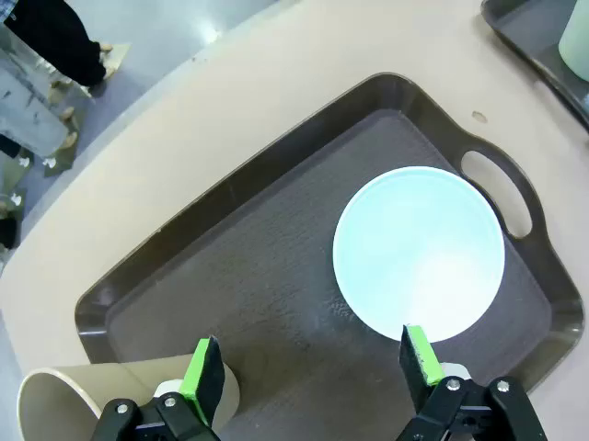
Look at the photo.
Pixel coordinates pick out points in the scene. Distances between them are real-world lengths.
point-to-point distance the spot at (570, 285)–the spot at (483, 131):
0.16 m
point-to-point distance the spot at (63, 120)–the spot at (144, 96):
0.60 m
point-to-point distance the spot at (236, 73)–the spot at (369, 132):
0.16 m
the spot at (63, 120) z-depth:
1.58 m
